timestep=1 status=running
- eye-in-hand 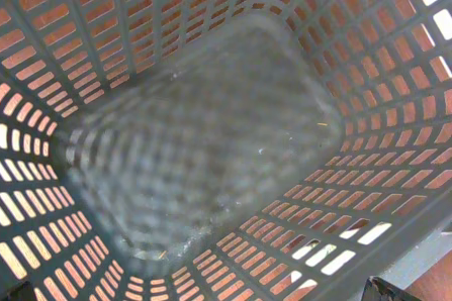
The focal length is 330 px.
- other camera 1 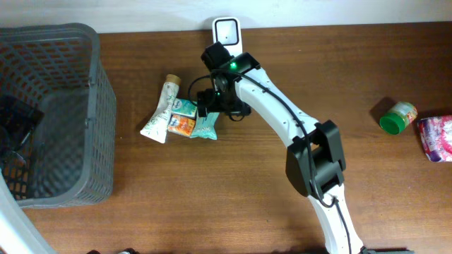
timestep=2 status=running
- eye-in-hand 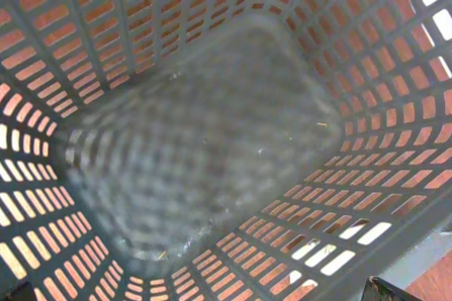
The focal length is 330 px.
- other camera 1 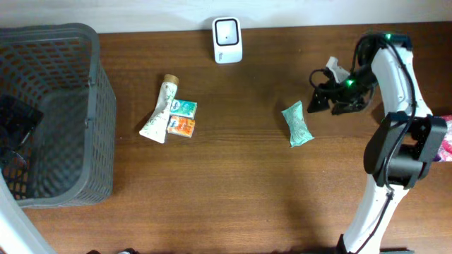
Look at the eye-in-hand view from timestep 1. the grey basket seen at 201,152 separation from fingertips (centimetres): 35
